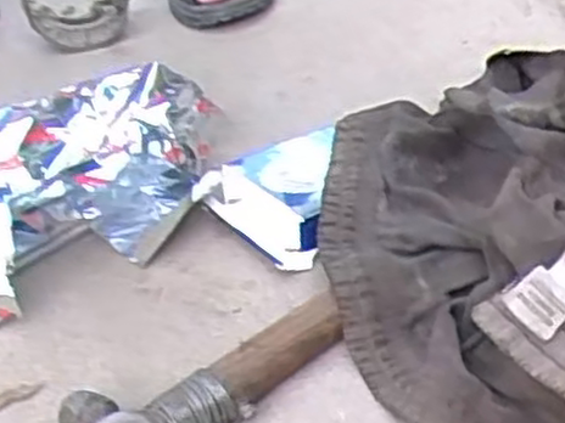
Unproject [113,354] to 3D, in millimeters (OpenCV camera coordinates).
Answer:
(-110, 93, 588)

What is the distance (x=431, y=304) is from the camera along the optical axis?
22.51 inches

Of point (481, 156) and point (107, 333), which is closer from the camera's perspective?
point (107, 333)

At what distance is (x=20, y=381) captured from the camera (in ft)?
1.905

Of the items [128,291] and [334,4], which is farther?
[334,4]

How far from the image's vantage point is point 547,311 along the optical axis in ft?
1.614

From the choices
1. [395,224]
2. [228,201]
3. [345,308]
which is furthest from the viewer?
[228,201]

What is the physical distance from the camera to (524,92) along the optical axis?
775mm

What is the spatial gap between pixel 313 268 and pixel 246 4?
42.4cm

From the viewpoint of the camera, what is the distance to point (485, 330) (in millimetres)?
518

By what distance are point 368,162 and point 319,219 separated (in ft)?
0.218

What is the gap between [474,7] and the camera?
94.2 cm

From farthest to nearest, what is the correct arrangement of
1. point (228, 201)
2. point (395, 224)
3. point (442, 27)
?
point (442, 27) > point (228, 201) > point (395, 224)

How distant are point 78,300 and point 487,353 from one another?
0.289 metres

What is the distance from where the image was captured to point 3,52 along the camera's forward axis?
980mm

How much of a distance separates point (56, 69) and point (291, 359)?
0.542 m

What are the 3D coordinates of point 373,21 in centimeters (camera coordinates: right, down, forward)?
(9.4, -19.7, 94.3)

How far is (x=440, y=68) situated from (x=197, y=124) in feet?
0.853

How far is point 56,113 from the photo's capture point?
75.8 cm

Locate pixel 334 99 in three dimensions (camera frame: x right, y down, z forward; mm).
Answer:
(49, -105, 848)

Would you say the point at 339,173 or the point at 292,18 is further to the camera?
the point at 292,18

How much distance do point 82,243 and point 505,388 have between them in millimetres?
339

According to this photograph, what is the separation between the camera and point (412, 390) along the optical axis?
51.5cm
